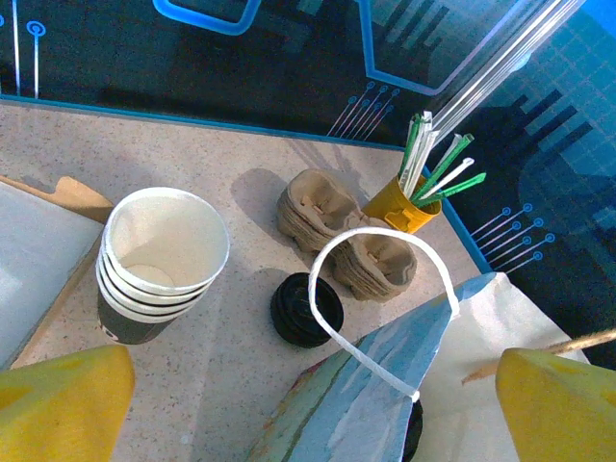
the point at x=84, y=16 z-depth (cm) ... 42.8
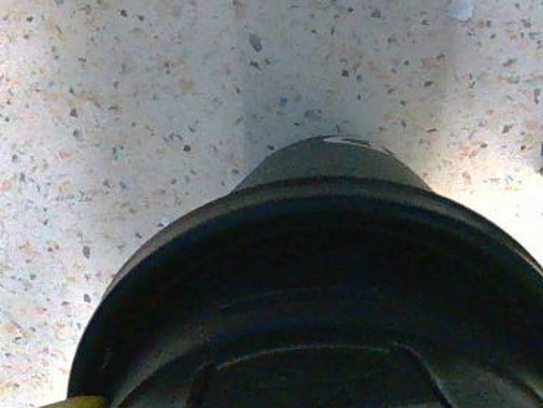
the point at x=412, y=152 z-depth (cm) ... 18.6
